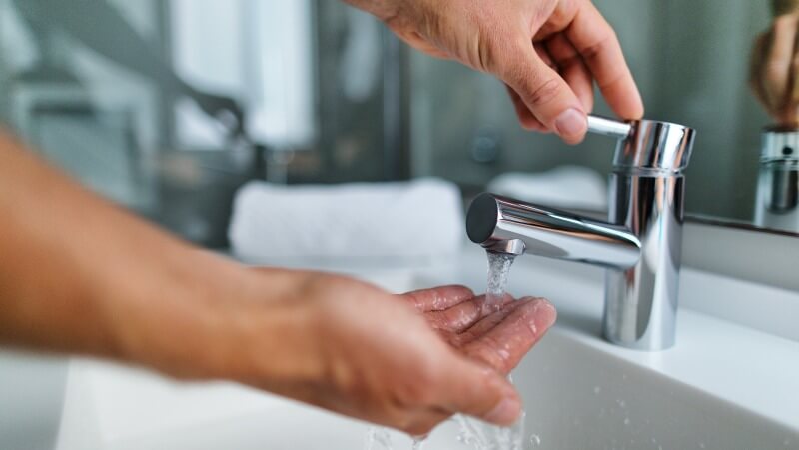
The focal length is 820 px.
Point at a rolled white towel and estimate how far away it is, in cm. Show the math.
Pixel: (348, 221)
Opposite edges: (232, 223), (463, 219)
Size in the image = sqrt((463 - 232)**2 + (223 - 219)**2) = 231 px
True size ~ 32.0 cm
Depth = focal length * true size / size in the image = 820 * 32.0 / 231 = 113.6 cm
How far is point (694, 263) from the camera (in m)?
0.938
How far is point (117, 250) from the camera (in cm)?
53.8
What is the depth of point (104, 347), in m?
0.537
